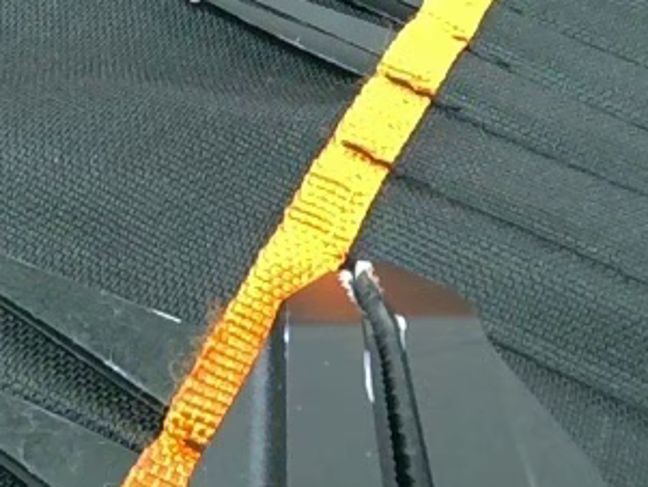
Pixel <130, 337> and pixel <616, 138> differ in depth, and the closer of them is pixel <130, 337>.
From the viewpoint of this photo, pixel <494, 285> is 12 cm away.
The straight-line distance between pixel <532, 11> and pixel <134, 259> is 9 cm.
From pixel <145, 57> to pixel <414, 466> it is 9 cm.
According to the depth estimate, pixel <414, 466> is 6 cm from the camera.
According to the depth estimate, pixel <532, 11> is 15 cm from the camera.
